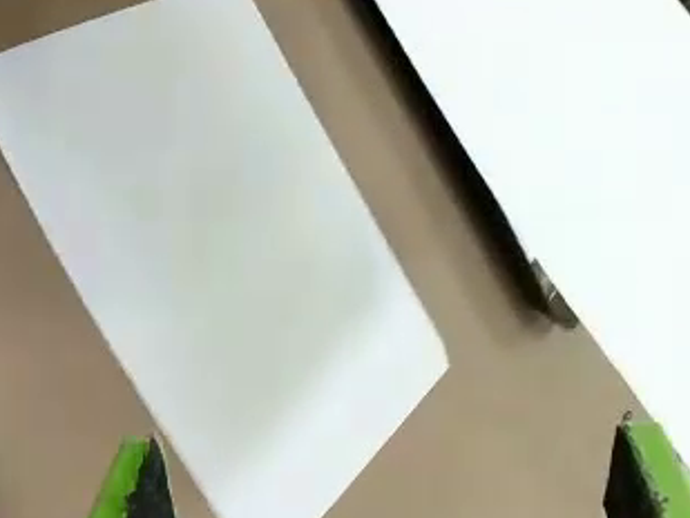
Compared with the surface at column 173, row 300, the surface at column 329, row 155 is farther from the lens by 11.1 centimetres.
Compared with the surface at column 338, row 416, the surface at column 454, row 367 is farther from the lens by 8.8 centimetres.
Compared with the surface at column 48, row 83, the surface at column 161, row 56 is farther from the lens by 5.8 centimetres.
The camera's distance to the surface at column 365, row 199 comes out to 53.0 centimetres.
The actual distance between the surface at column 173, row 300 and the surface at column 338, row 416 is close to 12.7 centimetres.
